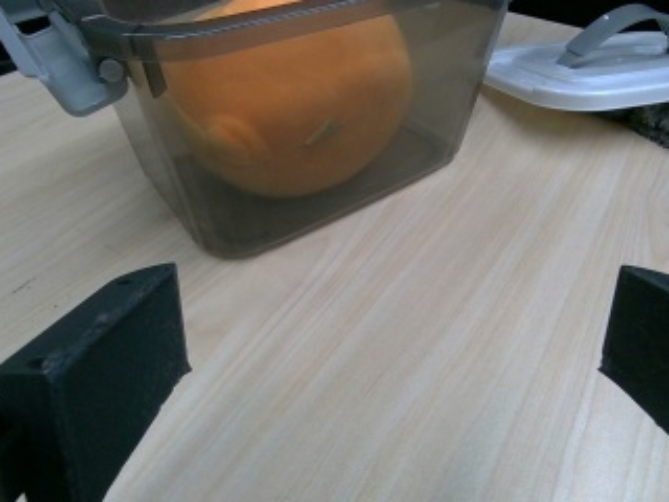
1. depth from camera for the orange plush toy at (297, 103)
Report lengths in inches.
Its depth is about 8.0in.
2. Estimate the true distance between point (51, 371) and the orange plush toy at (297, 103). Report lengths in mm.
Roughly 168mm.
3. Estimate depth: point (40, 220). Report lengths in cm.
27.9cm from the camera.
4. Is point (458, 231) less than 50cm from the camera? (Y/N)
Y
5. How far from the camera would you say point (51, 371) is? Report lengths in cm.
Its depth is about 5.8cm.
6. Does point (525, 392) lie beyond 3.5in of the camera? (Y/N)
Y
